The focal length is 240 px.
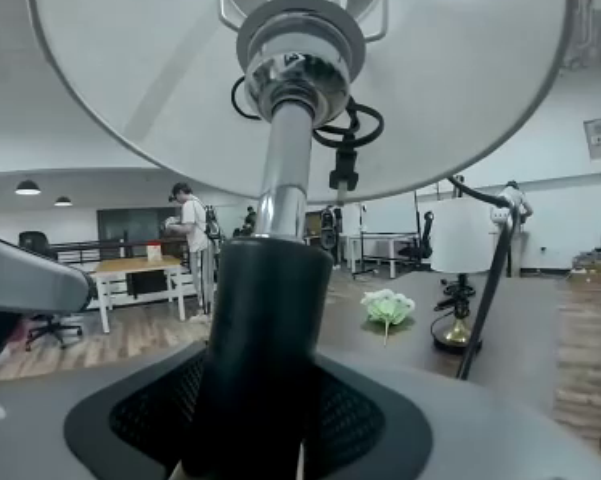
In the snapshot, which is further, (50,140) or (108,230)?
(108,230)

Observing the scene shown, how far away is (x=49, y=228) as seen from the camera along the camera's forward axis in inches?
118.79

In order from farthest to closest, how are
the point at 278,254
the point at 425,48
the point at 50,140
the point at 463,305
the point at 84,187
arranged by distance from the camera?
the point at 84,187, the point at 50,140, the point at 463,305, the point at 425,48, the point at 278,254

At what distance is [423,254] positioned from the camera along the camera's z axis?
157.92 inches

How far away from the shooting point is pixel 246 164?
0.551ft

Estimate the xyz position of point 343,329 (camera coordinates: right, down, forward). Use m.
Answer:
(0.139, 0.283, 0.755)

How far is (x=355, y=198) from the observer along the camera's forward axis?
0.17 metres

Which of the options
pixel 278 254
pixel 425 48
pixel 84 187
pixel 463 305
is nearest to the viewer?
pixel 278 254

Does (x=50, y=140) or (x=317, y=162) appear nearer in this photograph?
(x=317, y=162)

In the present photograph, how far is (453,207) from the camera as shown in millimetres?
530

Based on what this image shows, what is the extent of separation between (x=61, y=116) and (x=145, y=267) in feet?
8.81

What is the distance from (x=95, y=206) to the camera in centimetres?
348.7

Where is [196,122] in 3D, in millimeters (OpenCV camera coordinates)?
(-66, -77, 139)

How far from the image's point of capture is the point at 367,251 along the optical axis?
15.866ft

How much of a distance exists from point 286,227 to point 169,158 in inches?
4.43

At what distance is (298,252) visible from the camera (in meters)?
0.08

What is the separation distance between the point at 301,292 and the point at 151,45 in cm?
16.1

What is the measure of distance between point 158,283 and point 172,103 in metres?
3.84

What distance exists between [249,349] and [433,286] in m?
1.23

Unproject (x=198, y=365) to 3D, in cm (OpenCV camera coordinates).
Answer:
(-4.0, 5.2, 8.7)

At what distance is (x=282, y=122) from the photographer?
90 millimetres

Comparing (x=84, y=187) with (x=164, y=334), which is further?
(x=84, y=187)
